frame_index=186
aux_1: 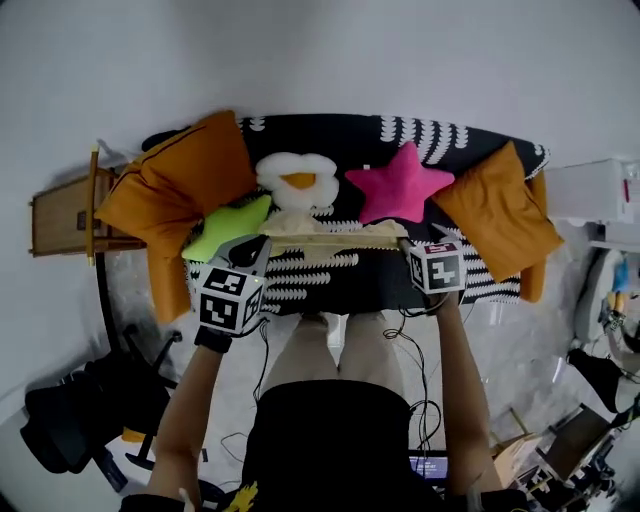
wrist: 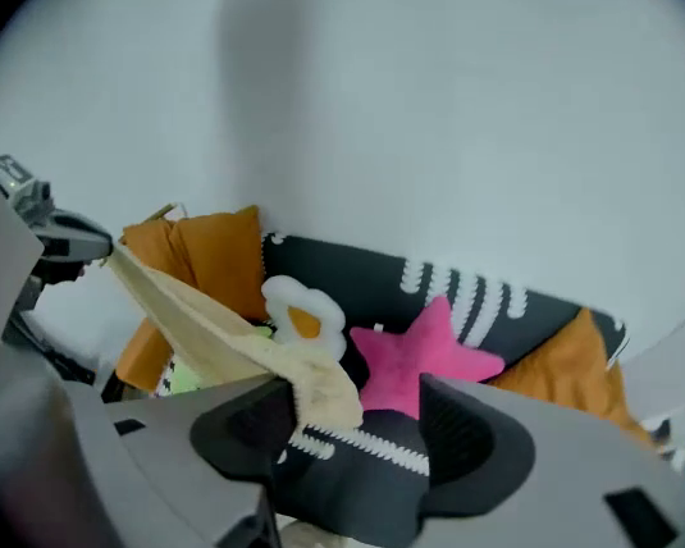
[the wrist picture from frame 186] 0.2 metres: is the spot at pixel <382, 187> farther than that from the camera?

Yes.

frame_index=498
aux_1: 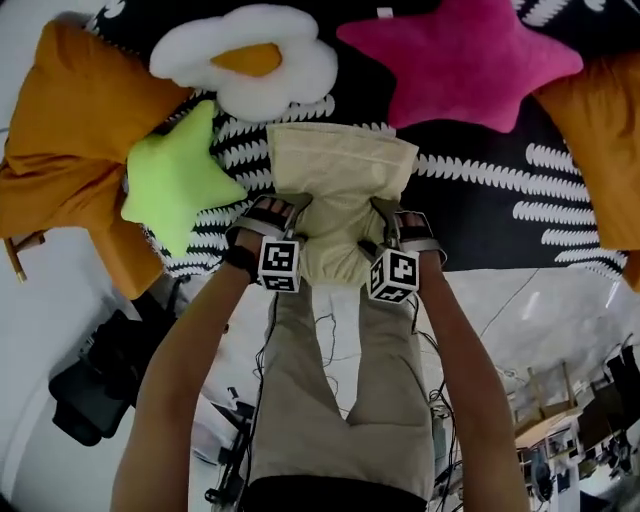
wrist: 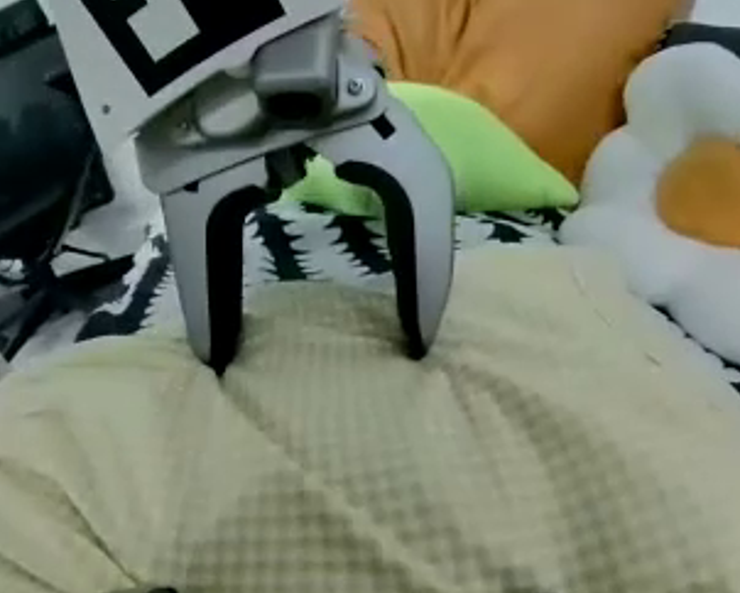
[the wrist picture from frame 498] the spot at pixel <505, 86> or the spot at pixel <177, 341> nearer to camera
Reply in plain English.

For the spot at pixel <505, 86> versus the spot at pixel <177, 341>, closer to the camera is the spot at pixel <177, 341>.

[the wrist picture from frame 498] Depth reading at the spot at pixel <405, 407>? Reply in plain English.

Measured from the camera, the spot at pixel <405, 407> is 0.141 metres away.

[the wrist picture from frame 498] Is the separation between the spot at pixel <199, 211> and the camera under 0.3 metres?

Yes.

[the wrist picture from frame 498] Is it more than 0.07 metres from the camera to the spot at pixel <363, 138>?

Yes.

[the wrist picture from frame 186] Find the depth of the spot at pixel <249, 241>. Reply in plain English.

By my estimate, the spot at pixel <249, 241> is 0.552 metres from the camera.

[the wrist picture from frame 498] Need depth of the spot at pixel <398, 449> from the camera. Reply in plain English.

The depth of the spot at pixel <398, 449> is 0.121 metres.

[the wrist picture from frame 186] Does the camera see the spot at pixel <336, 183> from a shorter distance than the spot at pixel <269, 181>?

Yes.

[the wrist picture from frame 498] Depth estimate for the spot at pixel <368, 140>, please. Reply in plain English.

The estimated depth of the spot at pixel <368, 140> from the camera is 0.156 metres.

